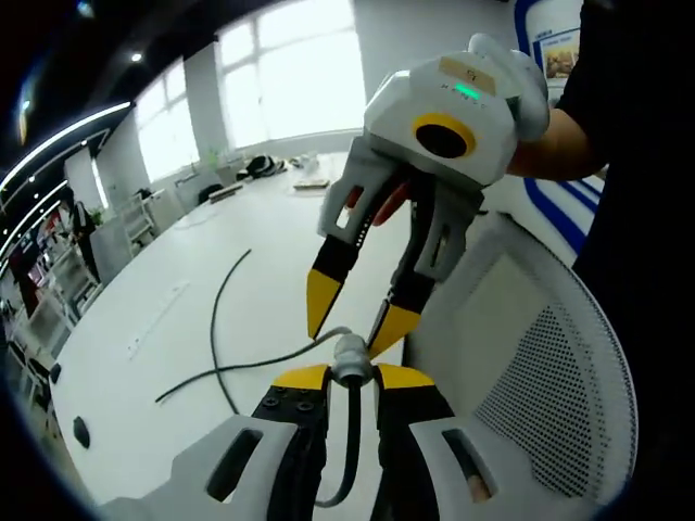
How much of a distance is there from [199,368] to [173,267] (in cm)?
46.1

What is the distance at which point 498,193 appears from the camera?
1.969 meters

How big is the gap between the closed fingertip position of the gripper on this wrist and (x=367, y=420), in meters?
0.200

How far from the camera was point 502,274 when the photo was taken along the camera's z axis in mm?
202

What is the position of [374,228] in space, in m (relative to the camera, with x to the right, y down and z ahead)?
(0.063, -0.094, 0.641)

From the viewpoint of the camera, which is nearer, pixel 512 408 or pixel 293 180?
pixel 512 408

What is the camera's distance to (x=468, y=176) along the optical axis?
100 mm

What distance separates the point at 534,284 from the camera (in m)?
0.157

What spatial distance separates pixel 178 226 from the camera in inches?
35.81

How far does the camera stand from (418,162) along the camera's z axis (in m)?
0.111

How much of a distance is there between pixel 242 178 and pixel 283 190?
21.95 inches

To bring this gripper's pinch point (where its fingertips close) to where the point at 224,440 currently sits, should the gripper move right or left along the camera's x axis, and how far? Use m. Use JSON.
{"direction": "left", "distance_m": 0.039}

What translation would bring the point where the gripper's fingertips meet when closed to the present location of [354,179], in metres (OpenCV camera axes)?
(-0.002, -0.106, 0.011)

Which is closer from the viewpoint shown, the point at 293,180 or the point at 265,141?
the point at 293,180

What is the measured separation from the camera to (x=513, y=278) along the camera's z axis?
186 mm

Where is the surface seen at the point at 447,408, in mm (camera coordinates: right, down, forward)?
(33, 51, 63)

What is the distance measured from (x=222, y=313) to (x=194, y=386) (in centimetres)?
17.8

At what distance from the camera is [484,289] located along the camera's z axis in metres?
0.223

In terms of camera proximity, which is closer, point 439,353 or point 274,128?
point 439,353

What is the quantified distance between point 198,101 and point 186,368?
9.754 feet

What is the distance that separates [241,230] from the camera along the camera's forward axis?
73.9 cm

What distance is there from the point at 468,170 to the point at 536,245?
13.0 cm

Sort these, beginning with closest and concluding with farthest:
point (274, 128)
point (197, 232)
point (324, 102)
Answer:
point (197, 232)
point (324, 102)
point (274, 128)

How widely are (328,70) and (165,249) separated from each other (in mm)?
2027

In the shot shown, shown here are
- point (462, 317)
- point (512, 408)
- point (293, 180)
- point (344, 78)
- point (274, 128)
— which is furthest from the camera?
point (274, 128)

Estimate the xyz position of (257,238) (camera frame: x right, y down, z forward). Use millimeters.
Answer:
(-292, -74, 672)

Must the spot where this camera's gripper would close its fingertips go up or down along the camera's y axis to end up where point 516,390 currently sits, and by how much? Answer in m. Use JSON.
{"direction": "down", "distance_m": 0.054}
